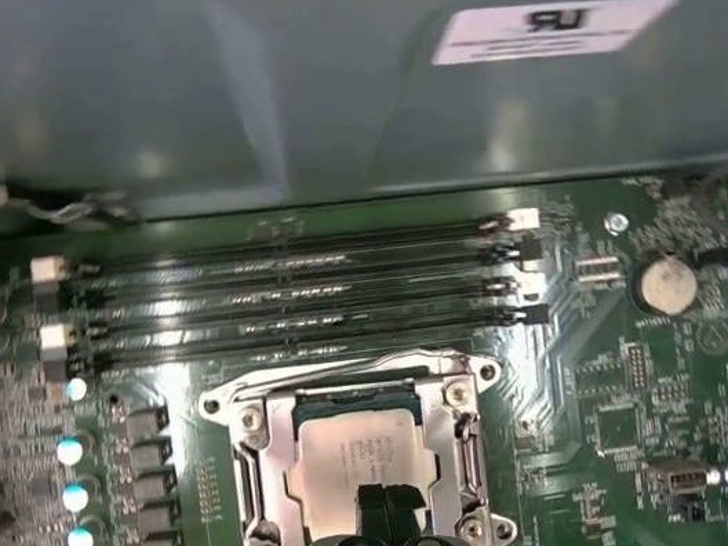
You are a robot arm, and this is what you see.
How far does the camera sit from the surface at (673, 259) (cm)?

Roughly 19.0cm.

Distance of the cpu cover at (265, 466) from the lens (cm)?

Roughly 17.5cm.

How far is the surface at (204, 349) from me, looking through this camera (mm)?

Roughly 180mm.

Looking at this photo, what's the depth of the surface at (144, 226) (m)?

Roughly 0.179m.

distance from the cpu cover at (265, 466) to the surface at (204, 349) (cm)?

Roughly 4.3cm.

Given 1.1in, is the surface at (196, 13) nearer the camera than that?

No.

